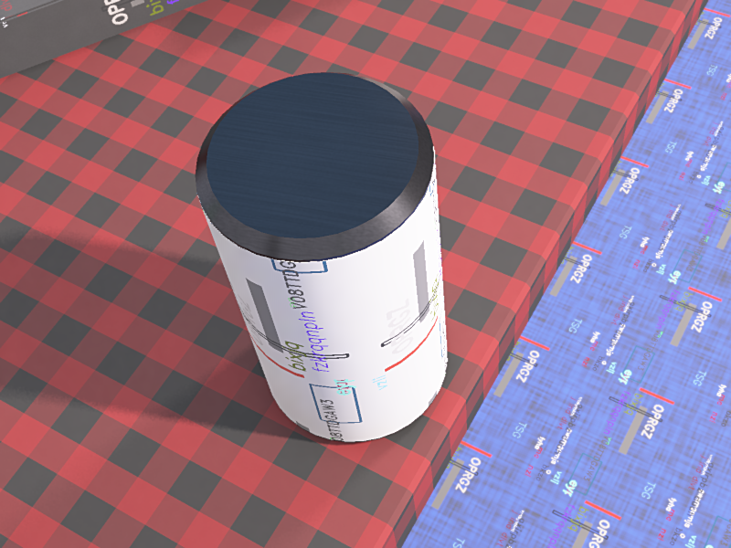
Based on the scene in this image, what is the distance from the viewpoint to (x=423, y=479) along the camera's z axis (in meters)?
0.364

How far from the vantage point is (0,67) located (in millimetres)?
481

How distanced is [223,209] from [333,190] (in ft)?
0.097

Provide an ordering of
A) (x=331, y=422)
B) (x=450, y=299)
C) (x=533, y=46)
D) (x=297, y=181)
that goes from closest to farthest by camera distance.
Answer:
(x=297, y=181)
(x=331, y=422)
(x=450, y=299)
(x=533, y=46)

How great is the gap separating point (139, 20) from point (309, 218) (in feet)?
0.861

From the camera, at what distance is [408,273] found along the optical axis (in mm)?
293

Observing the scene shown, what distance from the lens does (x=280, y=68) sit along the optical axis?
1.548ft

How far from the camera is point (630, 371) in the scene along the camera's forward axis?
1.238 metres

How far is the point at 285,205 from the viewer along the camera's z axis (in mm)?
274

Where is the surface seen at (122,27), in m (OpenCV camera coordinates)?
(-0.114, -0.116, 0.493)

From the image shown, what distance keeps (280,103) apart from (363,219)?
0.048 m

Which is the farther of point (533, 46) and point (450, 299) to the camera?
point (533, 46)

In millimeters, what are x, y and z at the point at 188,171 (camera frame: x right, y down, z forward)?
(-75, -44, 444)

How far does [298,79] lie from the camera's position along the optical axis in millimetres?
299

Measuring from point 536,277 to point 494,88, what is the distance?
9.7 cm

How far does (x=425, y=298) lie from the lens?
0.313 meters

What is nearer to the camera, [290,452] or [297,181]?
[297,181]

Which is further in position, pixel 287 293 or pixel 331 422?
pixel 331 422

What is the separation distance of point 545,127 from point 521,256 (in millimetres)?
66

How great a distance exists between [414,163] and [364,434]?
117mm

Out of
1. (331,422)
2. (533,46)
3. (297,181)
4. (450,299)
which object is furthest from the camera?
(533,46)

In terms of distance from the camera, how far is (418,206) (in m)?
0.277

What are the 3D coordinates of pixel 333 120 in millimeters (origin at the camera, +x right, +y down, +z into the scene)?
(-9, -42, 289)
